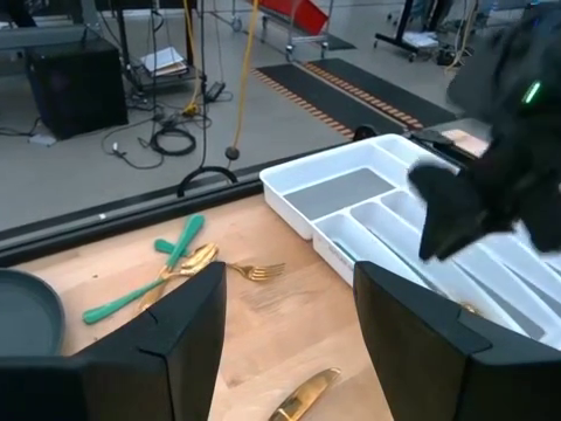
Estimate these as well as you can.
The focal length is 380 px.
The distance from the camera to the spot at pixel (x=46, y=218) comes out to one hundred seventy centimetres.
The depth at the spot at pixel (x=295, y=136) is two hundred fifty-five centimetres.
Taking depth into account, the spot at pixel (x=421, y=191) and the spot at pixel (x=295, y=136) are two hundred twenty-six centimetres apart.
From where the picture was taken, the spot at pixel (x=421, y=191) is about thirty-four centimetres away.
